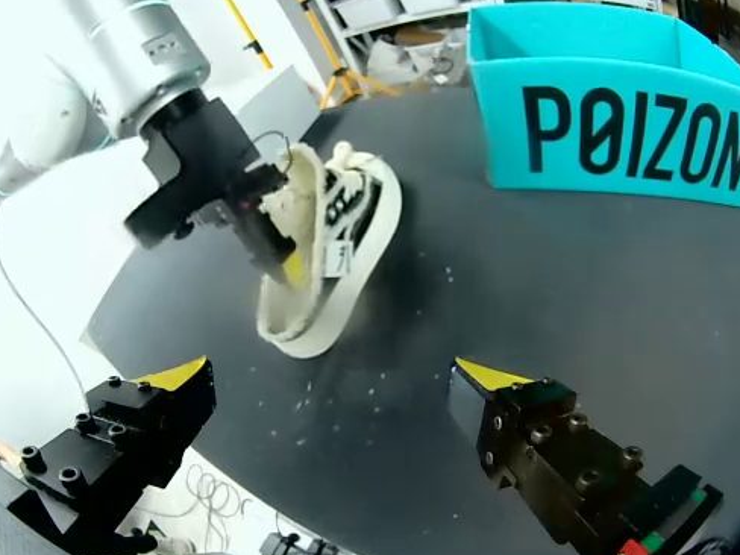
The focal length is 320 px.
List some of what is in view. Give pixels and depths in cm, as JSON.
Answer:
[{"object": "shoe", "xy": [340, 250], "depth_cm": 30.0}]

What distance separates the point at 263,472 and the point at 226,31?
7.317ft

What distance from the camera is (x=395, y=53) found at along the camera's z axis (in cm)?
205.6

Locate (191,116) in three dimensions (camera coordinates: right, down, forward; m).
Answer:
(-0.125, -0.114, 0.181)

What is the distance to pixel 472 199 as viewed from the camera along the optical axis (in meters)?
0.349

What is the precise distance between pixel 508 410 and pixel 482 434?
0.058ft

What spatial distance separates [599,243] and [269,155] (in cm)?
53.8

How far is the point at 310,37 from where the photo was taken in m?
1.811

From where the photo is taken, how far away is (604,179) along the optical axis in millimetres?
269

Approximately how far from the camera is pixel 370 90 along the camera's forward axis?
2.102 metres

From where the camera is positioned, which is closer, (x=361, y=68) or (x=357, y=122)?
(x=357, y=122)

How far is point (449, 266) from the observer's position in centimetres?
31.2

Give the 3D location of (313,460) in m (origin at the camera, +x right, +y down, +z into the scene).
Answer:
(-0.045, 0.160, 0.244)

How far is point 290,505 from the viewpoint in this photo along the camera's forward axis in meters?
0.222

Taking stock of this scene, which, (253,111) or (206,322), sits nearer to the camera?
(206,322)

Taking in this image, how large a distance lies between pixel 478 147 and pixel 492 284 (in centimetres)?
21.6

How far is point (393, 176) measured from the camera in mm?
370

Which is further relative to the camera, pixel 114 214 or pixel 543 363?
pixel 114 214
